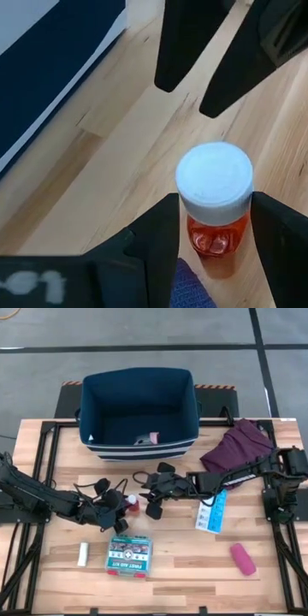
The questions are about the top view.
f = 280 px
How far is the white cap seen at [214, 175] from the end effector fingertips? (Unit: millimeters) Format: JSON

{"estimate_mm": 13}

